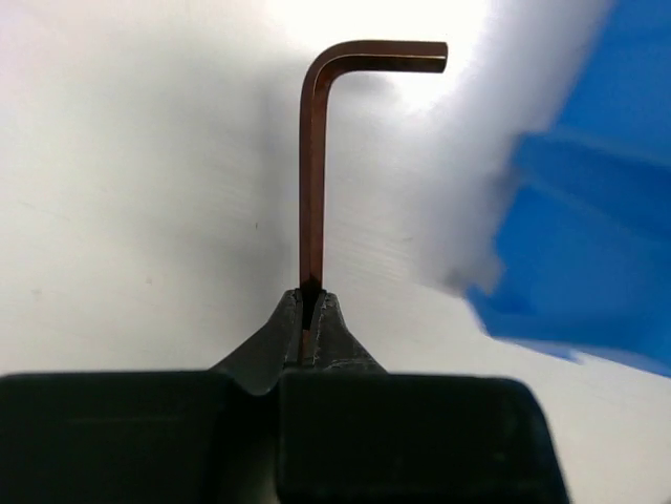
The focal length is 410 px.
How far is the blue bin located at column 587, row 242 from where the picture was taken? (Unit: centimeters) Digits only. 20.1
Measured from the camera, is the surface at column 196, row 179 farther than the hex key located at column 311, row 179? Yes.
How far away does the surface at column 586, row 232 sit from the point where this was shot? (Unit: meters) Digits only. 0.199
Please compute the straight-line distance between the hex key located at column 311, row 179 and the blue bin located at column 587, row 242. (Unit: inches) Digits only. 5.9
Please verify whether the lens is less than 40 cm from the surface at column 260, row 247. Yes.
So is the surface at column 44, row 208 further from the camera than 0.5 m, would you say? No.
